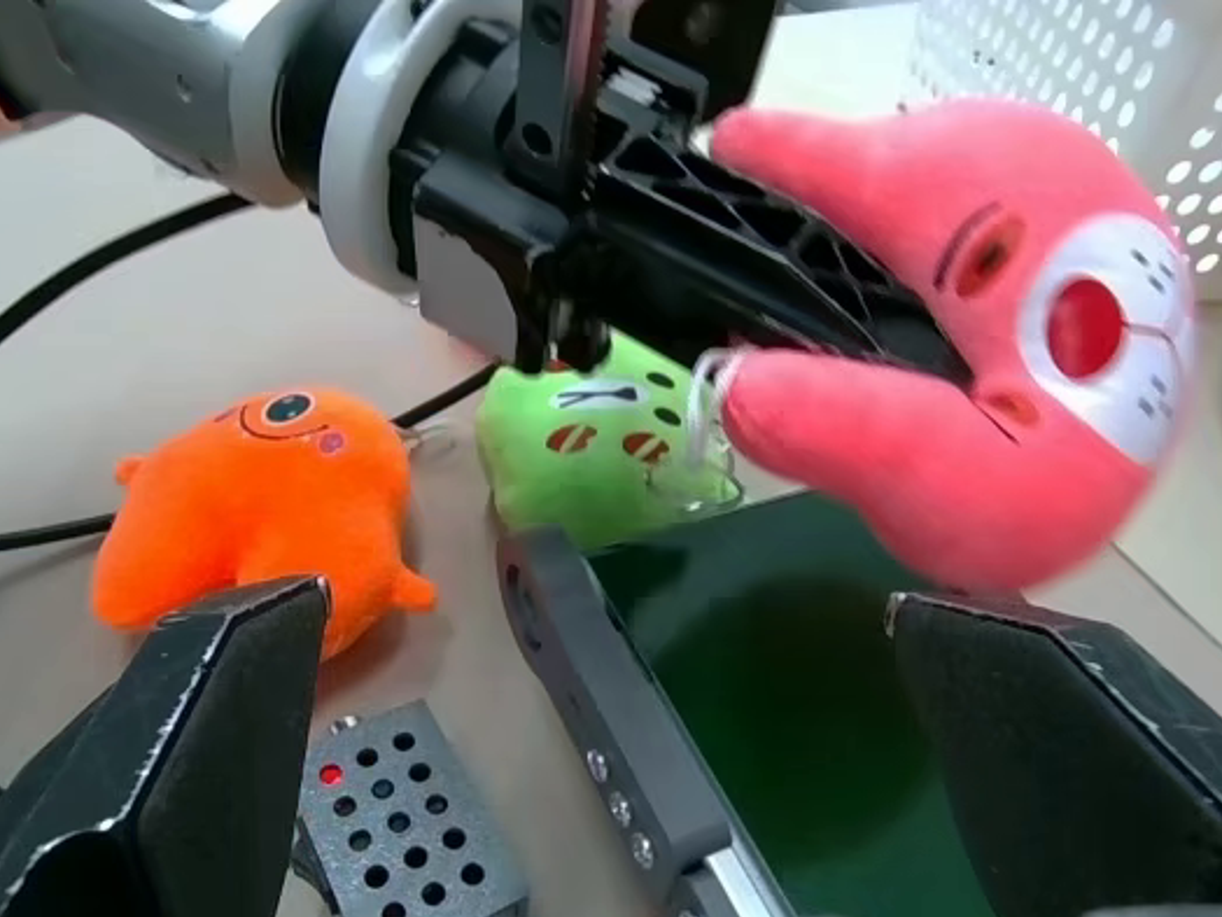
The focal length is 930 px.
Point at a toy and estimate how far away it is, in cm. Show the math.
Position in the image: (292, 484)
Edge pixels: (128, 492), (400, 535)
Apparent span = sqrt((400 - 128)**2 + (535 - 492)**2) = 275 px
Actual span ~ 8.2 cm
Distance from the camera = focal length * actual span / apparent span = 930 * 8.2 / 275 = 27.7 cm
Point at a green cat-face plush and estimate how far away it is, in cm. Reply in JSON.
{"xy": [584, 453], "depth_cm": 27.2}
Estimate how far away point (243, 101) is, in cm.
17.8
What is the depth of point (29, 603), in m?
0.281
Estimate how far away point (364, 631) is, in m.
0.260
